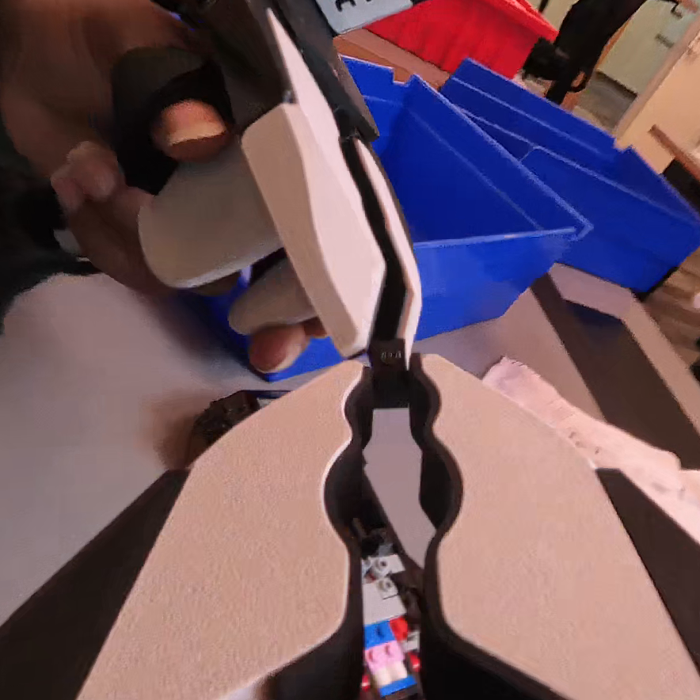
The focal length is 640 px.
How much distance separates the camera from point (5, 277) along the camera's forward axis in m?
0.31

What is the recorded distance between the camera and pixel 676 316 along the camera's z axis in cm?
309.7

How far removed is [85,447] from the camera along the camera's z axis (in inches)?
10.85

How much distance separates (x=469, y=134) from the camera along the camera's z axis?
543 millimetres

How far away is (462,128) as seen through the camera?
21.55 inches

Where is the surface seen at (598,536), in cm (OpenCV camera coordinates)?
(3.3, 2.5, 8.0)

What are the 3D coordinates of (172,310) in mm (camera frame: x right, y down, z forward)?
(-96, -20, 366)

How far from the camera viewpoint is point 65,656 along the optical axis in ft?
0.22

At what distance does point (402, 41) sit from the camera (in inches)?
31.80

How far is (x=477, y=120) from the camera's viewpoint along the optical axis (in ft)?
2.48

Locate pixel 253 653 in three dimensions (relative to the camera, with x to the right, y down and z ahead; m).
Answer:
(-0.010, 0.033, 0.067)

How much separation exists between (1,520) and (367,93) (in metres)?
0.43

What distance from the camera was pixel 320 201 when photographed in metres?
0.14
